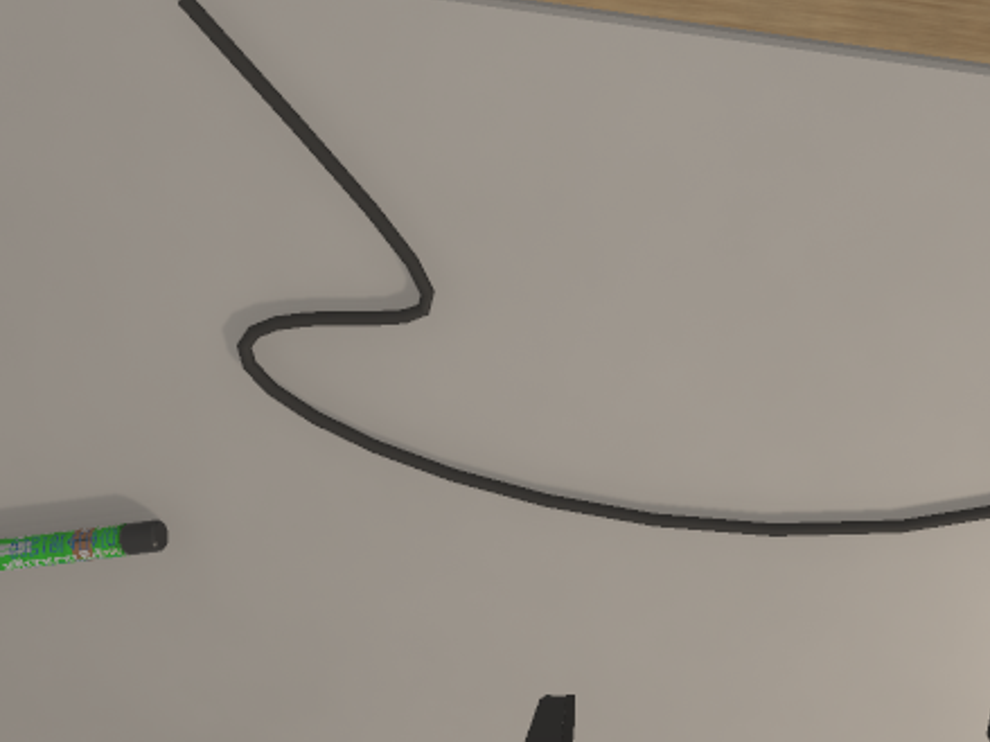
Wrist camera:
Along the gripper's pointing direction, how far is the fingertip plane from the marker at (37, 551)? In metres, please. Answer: 0.192 metres along the approach axis.
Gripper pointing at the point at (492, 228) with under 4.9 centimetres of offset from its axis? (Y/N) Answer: N
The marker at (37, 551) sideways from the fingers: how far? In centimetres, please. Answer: My estimate is 23.4 centimetres to the left.
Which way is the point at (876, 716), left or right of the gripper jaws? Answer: My answer: right.
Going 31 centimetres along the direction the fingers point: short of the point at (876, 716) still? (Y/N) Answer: N
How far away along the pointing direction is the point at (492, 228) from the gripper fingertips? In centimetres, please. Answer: Roughly 20.5 centimetres ahead of the tips.
